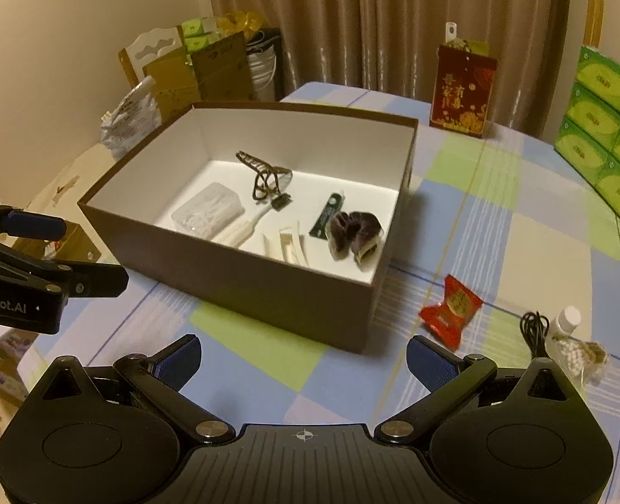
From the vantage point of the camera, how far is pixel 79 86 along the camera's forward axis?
104.9cm

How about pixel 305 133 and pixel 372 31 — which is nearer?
pixel 305 133

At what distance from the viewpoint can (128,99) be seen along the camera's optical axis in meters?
0.842

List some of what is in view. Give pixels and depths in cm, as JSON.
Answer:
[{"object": "checked table", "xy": [495, 207], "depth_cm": 38.3}, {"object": "brown box", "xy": [288, 295], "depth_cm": 24.0}]

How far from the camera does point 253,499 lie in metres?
0.037

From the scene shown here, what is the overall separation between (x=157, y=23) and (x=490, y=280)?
186.1 centimetres

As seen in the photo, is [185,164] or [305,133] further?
[185,164]

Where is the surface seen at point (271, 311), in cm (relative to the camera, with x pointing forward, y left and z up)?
(27.6, 3.4, -5.3)

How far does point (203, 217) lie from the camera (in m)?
0.375

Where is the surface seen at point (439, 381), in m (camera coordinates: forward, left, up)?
(0.100, -0.047, -0.047)

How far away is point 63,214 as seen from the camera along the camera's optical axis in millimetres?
922

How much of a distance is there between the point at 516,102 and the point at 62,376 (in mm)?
1569

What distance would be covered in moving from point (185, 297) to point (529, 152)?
0.621 meters

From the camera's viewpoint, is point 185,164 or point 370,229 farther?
point 185,164

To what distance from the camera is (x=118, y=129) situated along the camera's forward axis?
0.877m

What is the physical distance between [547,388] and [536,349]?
0.810 ft

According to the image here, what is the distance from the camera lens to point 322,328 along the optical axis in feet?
0.859

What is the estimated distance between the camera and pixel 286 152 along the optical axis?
1.415 feet
